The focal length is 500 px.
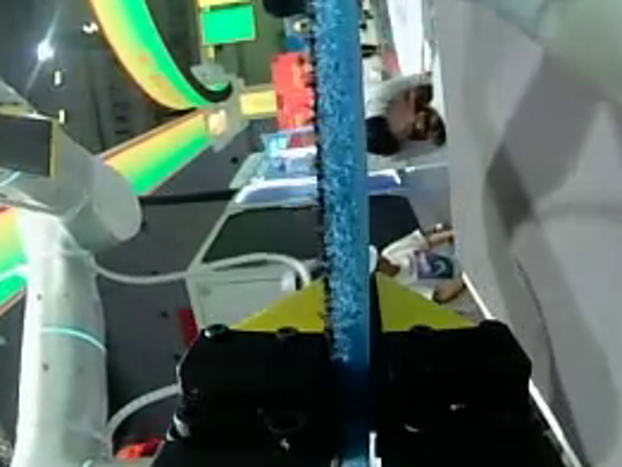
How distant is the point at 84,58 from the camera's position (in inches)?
277.72

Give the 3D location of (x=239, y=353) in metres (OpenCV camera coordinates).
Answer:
(-0.012, 0.021, 0.086)

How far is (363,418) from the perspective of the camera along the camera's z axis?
0.305 feet

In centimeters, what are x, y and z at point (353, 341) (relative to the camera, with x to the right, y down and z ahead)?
(0.7, 2.0, 9.0)

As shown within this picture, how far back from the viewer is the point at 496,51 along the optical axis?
514 mm

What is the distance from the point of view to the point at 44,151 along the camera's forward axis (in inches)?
6.88

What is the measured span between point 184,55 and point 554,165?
7.878m

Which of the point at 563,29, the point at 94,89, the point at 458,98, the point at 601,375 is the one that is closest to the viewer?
the point at 563,29

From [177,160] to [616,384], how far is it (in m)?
8.149

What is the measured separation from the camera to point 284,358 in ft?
0.282

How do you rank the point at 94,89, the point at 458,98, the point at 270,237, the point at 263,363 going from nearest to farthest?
the point at 263,363 → the point at 458,98 → the point at 270,237 → the point at 94,89

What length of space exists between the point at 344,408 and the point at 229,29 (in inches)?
302.80

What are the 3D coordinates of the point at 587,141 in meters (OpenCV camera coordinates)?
(0.212, -0.061, 0.343)

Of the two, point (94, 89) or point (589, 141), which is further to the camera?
point (94, 89)

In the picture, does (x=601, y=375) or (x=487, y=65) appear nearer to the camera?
(x=601, y=375)

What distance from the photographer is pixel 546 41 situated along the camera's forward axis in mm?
66

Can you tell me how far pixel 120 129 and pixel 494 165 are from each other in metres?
8.097

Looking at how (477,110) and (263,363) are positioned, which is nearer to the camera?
(263,363)

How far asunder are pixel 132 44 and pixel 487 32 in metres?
7.589

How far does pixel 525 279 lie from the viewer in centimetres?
55.6

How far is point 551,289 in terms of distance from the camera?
47.1 centimetres

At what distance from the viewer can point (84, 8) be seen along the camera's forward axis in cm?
675.8

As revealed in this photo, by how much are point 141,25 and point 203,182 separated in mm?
2591
